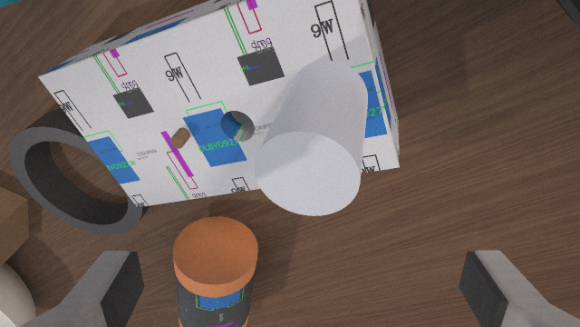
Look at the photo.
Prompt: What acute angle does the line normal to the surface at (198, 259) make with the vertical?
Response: ~90 deg

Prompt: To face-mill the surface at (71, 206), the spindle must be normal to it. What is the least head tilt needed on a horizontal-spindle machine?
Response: ~0 deg

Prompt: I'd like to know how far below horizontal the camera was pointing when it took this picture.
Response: ~51 deg

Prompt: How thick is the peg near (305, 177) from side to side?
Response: ~3.4 cm

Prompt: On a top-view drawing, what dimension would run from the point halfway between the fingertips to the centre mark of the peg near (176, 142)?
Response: ~7.5 cm

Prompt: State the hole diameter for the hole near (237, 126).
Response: ~1.7 cm

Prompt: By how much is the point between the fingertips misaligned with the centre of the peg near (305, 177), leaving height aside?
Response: ~1.5 cm

